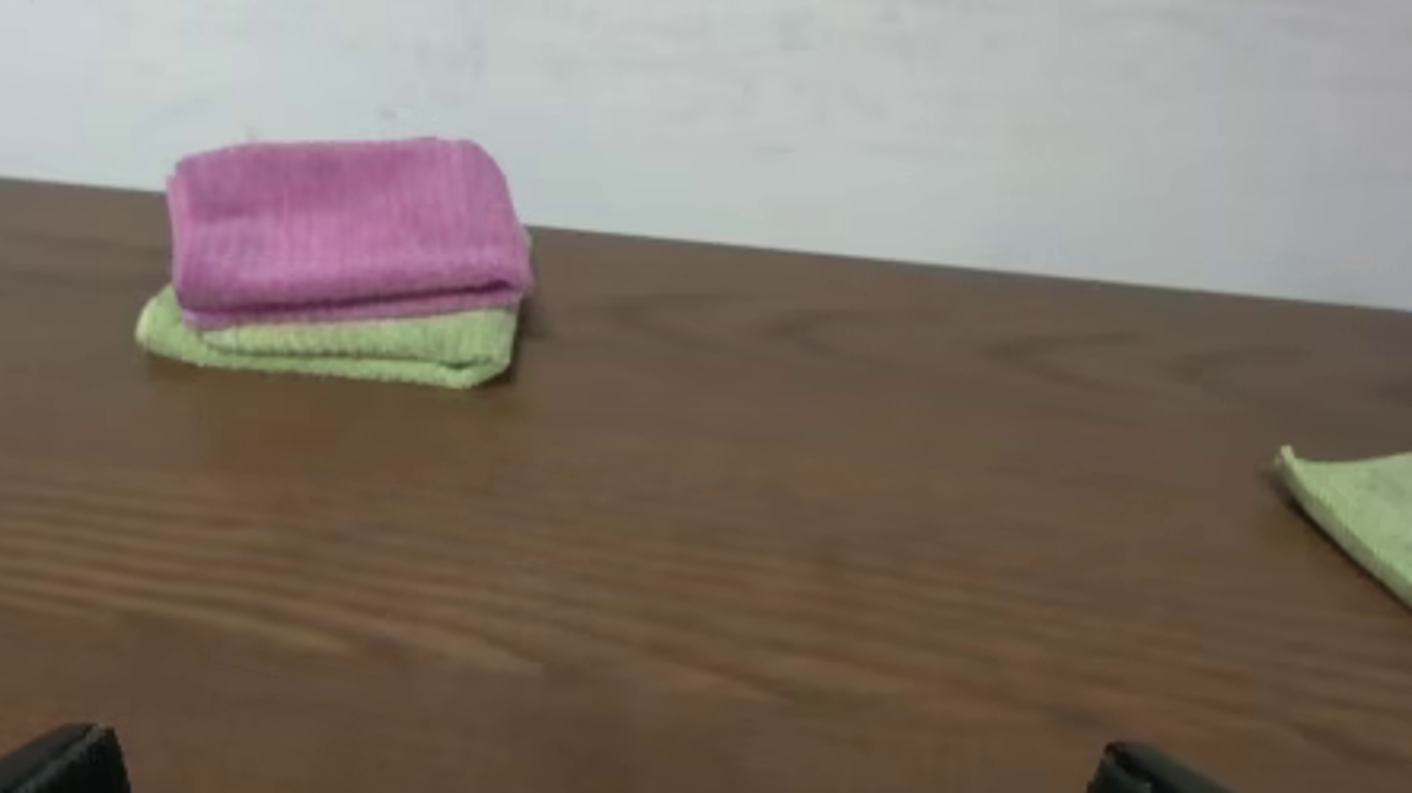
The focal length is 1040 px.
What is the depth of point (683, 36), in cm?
59.5
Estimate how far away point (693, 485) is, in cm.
41.3
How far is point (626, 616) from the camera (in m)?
0.349
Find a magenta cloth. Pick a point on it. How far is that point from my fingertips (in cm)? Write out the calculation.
Where the fingertips would meet: pixel (586, 787), depth ≈ 9.5 cm
Magenta cloth: pixel (329, 230), depth ≈ 46.7 cm
Ahead = object depth − fingertip depth = 46.7 − 9.5 = 37.2 cm
Right of the fingertips ≈ -11.9 cm
Down from the fingertips ≈ -12.0 cm
Distance = √(ahead² + right² + down²) = √(37.2² + (-11.9)² + (-12.0)²) = 40.9 cm
